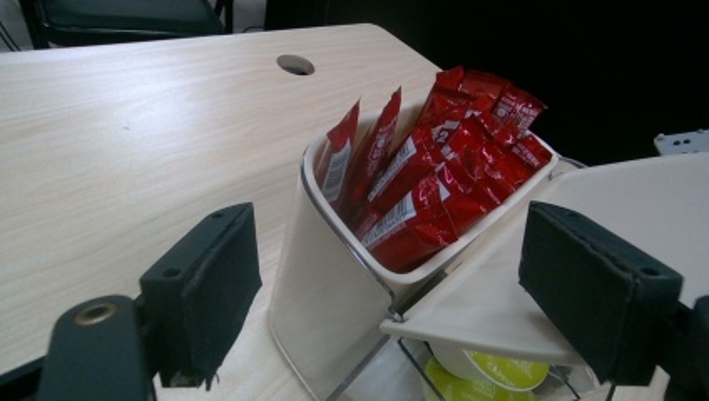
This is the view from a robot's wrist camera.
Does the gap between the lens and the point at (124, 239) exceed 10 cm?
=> Yep.
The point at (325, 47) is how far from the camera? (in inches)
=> Roughly 20.5 in.
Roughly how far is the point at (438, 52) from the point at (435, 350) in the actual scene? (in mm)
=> Roughly 948 mm.
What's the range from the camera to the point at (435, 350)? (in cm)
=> Roughly 15.8 cm.
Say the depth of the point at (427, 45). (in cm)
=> Roughly 99.1 cm.
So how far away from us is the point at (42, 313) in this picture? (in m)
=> Roughly 0.201 m.
